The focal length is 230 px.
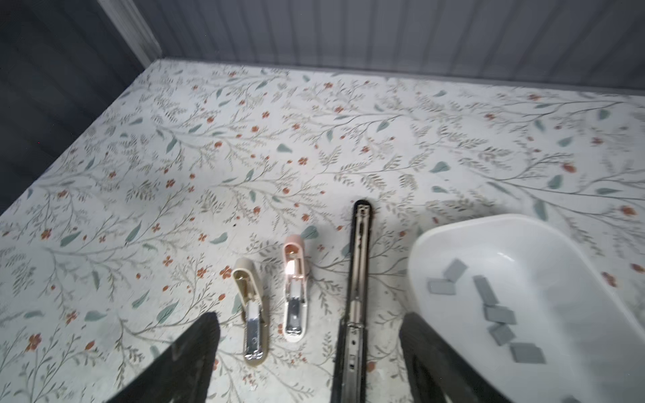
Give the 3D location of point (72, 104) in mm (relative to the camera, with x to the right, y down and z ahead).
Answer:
(-539, -194, 510)

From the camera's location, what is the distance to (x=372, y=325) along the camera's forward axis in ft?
0.846

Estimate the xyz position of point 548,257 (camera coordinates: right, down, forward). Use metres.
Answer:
(0.249, 0.060, 0.236)

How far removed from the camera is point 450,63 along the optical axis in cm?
46.1

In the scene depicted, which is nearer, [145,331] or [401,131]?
[145,331]

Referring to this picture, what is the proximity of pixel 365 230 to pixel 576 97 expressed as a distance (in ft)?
1.467

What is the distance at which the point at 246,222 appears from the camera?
34.2cm

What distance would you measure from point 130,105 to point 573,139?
85.0 centimetres

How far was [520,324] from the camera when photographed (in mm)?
240

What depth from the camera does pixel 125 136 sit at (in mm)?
471

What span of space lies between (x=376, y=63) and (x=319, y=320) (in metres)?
0.496

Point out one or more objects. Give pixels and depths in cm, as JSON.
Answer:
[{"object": "beige small stapler", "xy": [249, 306], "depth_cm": 26.2}, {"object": "white tray", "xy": [419, 252], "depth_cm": 23.6}, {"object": "black stapler", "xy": [357, 279], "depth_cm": 25.8}]

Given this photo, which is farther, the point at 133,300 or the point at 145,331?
the point at 133,300

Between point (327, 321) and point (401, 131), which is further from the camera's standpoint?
point (401, 131)

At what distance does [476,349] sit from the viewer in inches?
9.21

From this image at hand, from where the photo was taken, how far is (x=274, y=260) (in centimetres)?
30.9

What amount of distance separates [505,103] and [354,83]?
10.68 inches

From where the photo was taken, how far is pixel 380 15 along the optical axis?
42.9cm
